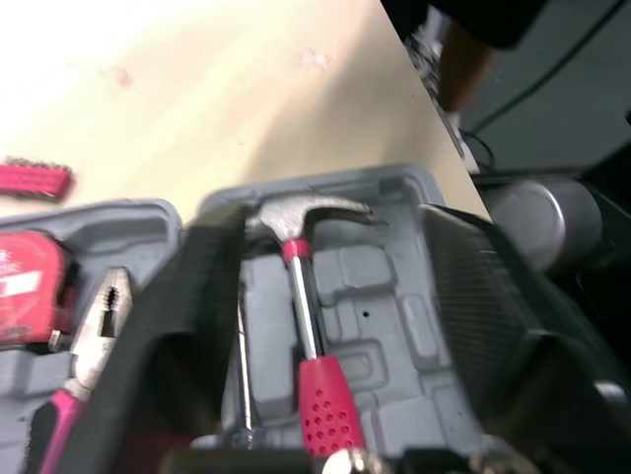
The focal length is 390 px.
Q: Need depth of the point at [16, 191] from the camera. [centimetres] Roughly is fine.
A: Roughly 23 cm.
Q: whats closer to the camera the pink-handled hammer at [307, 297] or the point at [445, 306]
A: The point at [445, 306], by the look of it.
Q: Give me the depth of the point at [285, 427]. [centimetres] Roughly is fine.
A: Approximately 15 cm.
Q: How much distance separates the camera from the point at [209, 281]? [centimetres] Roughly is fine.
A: It's 7 cm away.
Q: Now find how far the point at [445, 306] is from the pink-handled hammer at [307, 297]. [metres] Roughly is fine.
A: approx 0.09 m
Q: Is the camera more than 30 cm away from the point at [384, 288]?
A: no
